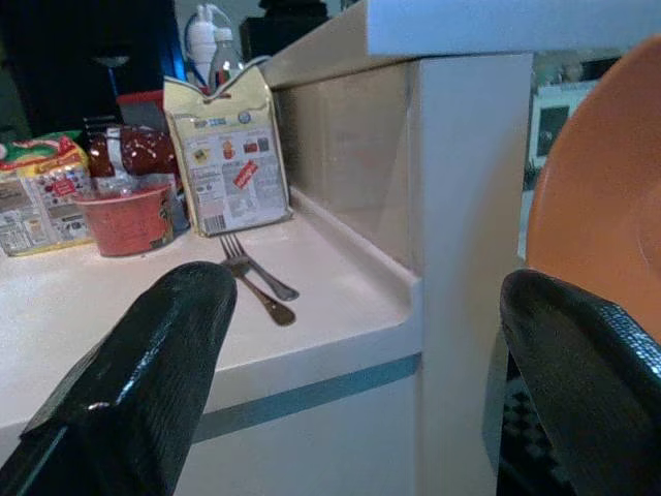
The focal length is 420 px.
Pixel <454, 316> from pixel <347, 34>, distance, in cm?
24.3 centimeters or so.
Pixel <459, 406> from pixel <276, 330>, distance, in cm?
20.0 centimeters or so.
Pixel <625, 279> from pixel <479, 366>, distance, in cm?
19.1 centimeters or so.
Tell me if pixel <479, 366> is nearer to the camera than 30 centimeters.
no
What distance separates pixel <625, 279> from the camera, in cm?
Roughly 23.5 centimeters from the viewpoint.
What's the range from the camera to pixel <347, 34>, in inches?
Maybe 11.6 inches.
